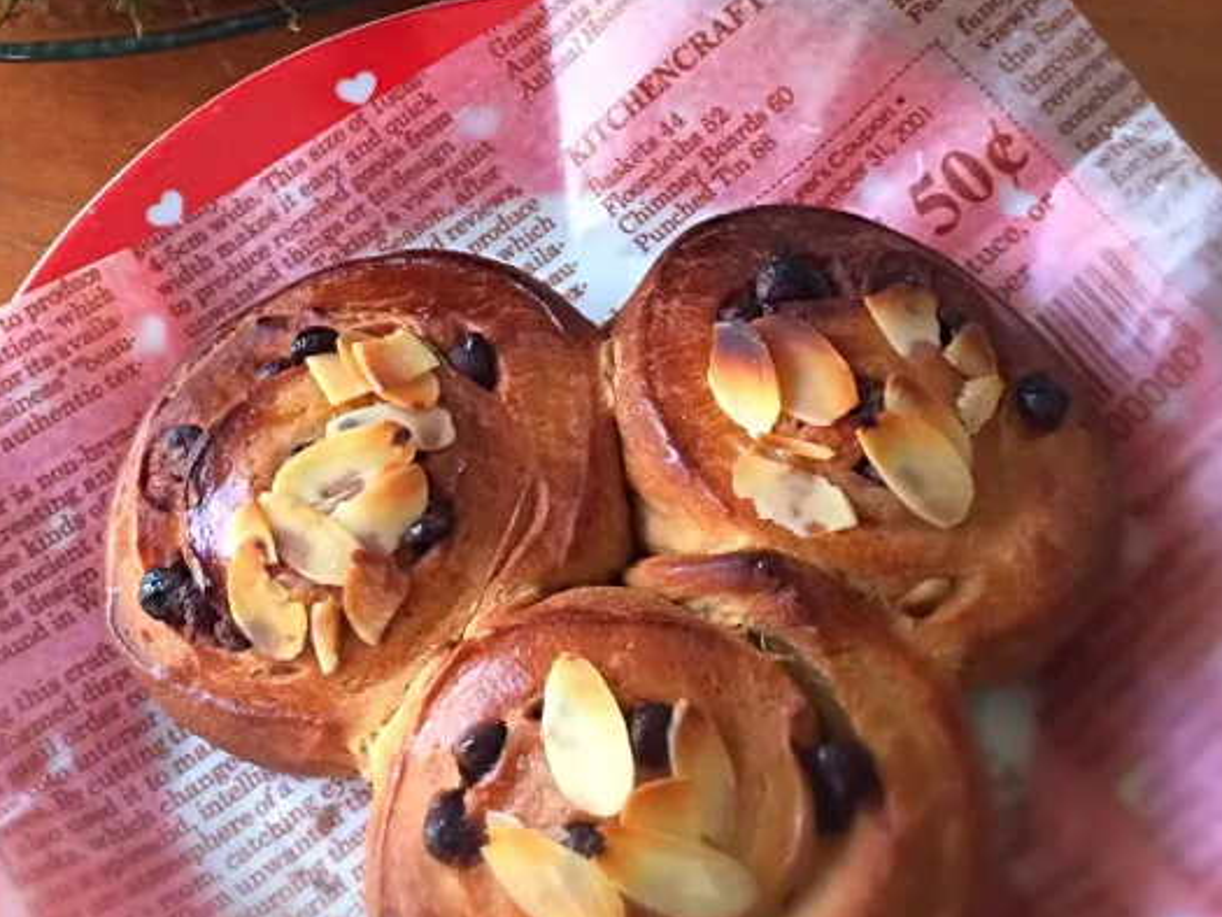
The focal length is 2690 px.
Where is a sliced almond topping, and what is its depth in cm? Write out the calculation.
Position in the image: (587, 738)
Endpoints: (564, 650), (606, 820)
Size in pixels = sqrt((606 - 564)^2 + (820 - 650)^2) = 175 px
Real size ≈ 2.0 cm
Depth = focal length * real size / size in pixels = 2690 * 2.0 / 175 = 30.7 cm
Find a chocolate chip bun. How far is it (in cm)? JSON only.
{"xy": [676, 852], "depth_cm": 30.5}
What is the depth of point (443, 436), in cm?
33.8
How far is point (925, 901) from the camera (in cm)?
30.7
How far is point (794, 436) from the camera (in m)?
0.333
